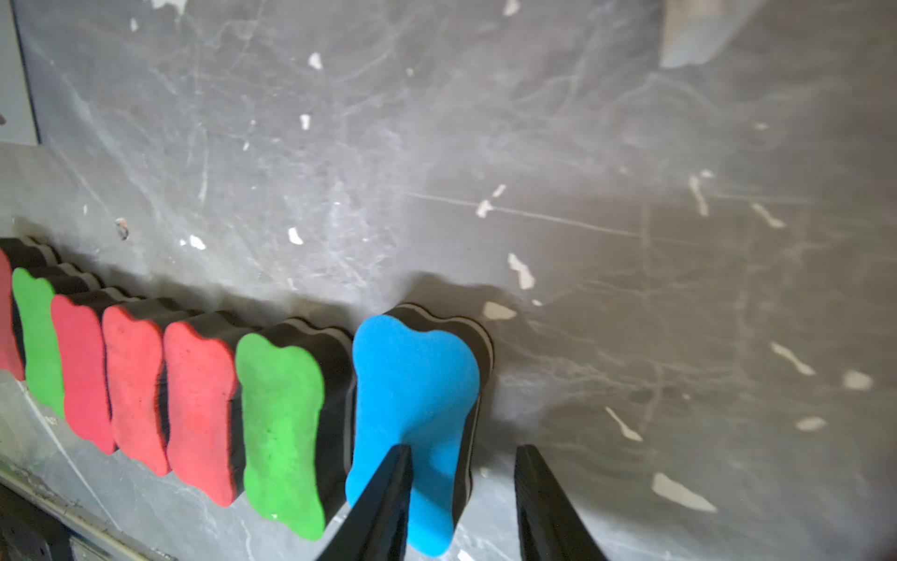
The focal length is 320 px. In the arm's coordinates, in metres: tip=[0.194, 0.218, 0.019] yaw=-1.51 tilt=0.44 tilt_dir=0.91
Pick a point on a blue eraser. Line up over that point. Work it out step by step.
Blue eraser: at (412, 378)
Where the gripper would land: (460, 462)
Error right in the picture ≈ -0.013 m
Error up in the picture ≈ 0.026 m
Picture right, in the arm's axes = (cos(yaw), sin(yaw)) = (cos(-1.51), sin(-1.51)) = (0.061, -0.998)
Picture up, in the arm's axes = (-sin(yaw), cos(yaw)) = (0.998, 0.061)
Move = error right × picture right + error up × picture up = -0.013 × (0.061, -0.998) + 0.026 × (0.998, 0.061) = (0.025, 0.015) m
Goal = tip + move = (0.194, 0.218) + (0.025, 0.015) = (0.219, 0.233) m
Length of the move = √(0.025² + 0.015²) = 0.029 m
Lined up before the move (within 0.02 m)? 0.029 ≥ 0.02, so no
